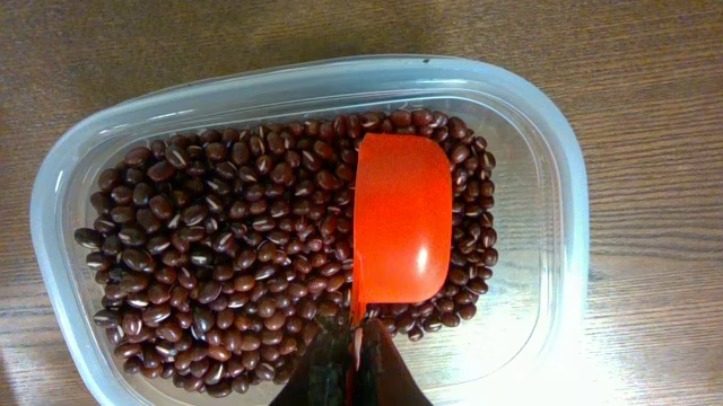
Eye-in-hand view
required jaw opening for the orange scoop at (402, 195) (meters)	0.031
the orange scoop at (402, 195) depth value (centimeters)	11.0
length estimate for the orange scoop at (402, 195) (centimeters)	5.4
